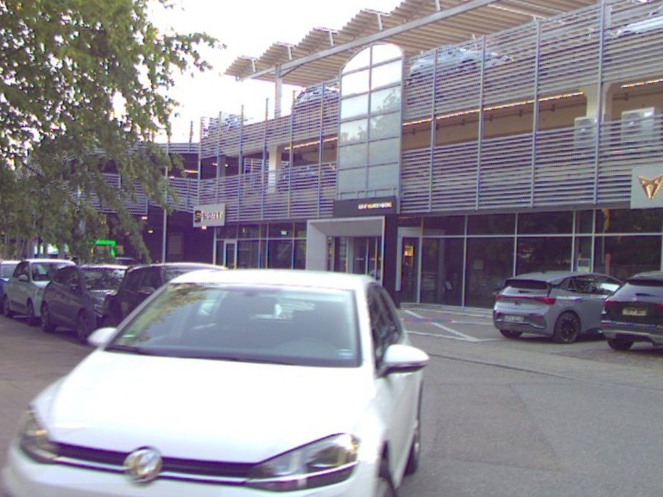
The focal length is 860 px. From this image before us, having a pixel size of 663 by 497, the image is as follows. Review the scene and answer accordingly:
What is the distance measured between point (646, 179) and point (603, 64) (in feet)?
11.3

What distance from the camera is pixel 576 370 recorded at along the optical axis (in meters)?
13.7

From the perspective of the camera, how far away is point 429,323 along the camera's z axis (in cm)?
2400

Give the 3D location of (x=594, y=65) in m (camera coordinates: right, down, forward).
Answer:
(7.38, -5.06, 26.67)

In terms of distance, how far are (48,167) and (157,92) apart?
3.25 metres

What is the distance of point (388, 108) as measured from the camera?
104 feet

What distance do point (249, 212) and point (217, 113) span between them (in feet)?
18.6

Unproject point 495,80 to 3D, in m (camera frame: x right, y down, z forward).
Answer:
(5.04, -5.12, 28.85)

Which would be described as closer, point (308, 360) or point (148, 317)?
point (308, 360)

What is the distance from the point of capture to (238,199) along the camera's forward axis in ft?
132

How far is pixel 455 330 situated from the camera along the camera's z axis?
21.8 meters

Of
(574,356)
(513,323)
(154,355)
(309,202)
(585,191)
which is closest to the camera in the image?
(154,355)

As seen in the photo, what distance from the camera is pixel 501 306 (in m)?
20.8

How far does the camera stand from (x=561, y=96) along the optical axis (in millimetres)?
32429

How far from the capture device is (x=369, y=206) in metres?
32.0

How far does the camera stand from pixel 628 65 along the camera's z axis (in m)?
25.7

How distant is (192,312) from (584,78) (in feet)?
69.8

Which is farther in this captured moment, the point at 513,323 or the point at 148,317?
the point at 513,323

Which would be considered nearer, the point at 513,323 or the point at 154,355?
the point at 154,355

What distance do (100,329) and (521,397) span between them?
22.1 feet

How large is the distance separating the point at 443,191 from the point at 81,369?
86.0 feet

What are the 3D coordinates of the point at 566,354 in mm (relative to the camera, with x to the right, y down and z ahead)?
(4307, 1923, 17131)

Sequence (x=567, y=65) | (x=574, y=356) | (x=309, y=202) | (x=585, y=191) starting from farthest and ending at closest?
(x=309, y=202) > (x=567, y=65) > (x=585, y=191) > (x=574, y=356)
